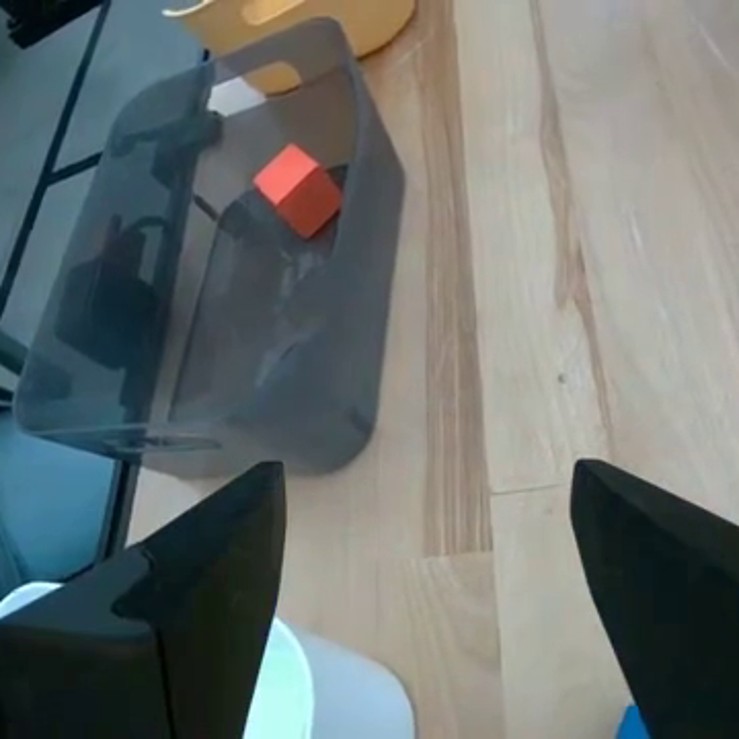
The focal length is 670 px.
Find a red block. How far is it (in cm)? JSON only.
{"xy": [300, 189], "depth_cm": 32.9}
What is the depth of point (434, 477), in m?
0.26
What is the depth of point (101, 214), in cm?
33.7
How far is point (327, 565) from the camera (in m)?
0.27
